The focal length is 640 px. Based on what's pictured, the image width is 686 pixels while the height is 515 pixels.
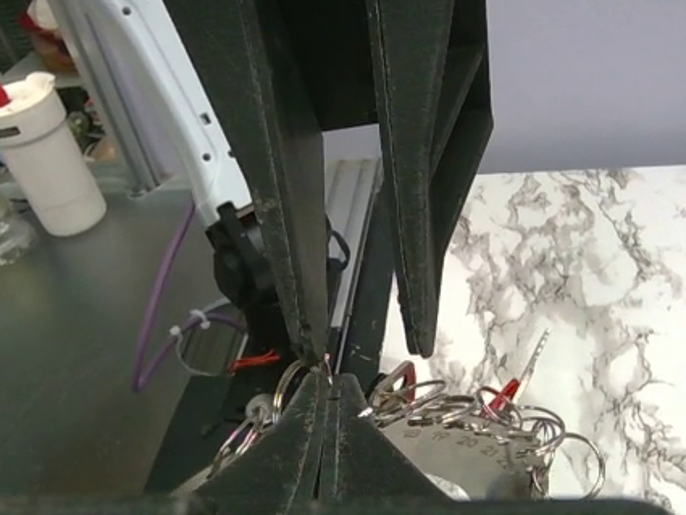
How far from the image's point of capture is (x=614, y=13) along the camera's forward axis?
62.8 cm

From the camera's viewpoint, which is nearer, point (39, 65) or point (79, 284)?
point (79, 284)

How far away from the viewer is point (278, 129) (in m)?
0.136

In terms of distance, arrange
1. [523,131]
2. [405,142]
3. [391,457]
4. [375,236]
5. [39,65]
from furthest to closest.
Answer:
[39,65], [523,131], [375,236], [405,142], [391,457]

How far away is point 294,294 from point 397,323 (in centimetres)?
42.9

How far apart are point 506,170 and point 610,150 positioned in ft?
0.384

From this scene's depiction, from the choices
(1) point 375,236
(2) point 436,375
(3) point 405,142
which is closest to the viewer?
(3) point 405,142

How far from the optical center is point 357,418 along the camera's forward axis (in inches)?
4.33

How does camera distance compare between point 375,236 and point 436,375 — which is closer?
point 436,375

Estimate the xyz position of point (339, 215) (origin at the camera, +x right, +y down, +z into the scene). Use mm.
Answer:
(-3, -45, 701)

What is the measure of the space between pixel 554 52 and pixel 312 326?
0.607m

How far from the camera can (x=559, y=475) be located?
42.0cm

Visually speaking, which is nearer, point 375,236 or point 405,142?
point 405,142

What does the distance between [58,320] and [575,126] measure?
58.5 cm

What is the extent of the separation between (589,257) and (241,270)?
32.7 cm

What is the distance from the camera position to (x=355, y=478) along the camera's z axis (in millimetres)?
83

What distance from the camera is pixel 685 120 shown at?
0.680m

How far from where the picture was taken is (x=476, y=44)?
16.3 cm

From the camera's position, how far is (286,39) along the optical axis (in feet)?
0.513

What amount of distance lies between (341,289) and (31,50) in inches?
96.80

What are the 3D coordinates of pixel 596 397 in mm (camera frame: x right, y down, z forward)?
(190, 105, 464)

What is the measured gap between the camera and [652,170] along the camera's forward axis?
2.217ft

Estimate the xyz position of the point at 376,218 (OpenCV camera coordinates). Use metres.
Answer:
(0.037, -0.041, 0.691)
